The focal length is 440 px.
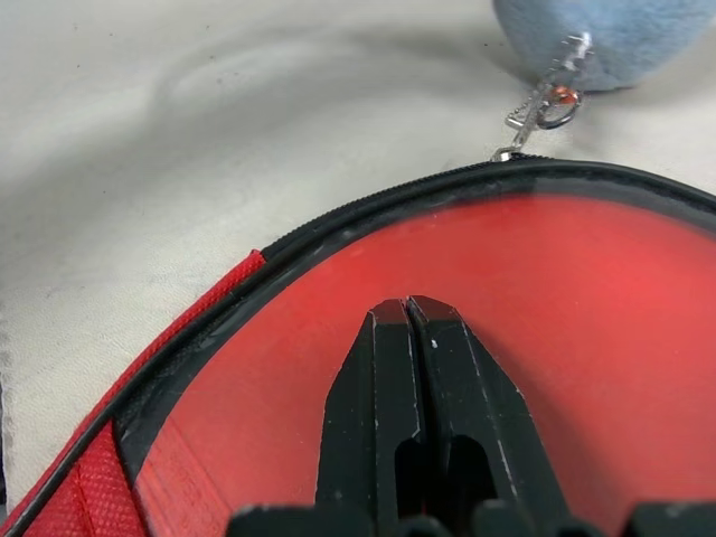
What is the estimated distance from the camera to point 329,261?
4.51 inches

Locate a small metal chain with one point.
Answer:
(539,106)

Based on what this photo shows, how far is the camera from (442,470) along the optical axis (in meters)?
0.061

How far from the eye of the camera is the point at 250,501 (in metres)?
0.085

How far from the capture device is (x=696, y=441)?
0.088 m

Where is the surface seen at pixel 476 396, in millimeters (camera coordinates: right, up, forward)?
(18, -19, 65)

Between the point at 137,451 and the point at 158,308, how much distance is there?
0.050 m

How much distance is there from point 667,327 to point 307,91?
15.3 centimetres

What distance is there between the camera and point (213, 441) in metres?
0.091

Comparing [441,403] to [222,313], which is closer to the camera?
[441,403]

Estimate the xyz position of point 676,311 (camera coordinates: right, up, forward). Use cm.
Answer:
(7.6, -1.0, 10.3)

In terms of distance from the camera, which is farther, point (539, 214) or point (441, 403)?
point (539, 214)

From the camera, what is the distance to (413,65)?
0.612 feet

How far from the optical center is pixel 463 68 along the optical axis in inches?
7.09

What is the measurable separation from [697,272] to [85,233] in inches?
7.26

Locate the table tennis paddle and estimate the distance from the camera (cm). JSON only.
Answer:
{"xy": [537, 291], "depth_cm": 10.7}

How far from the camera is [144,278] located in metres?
0.139

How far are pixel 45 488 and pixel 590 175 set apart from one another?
0.510ft

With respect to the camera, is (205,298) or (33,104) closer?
(205,298)
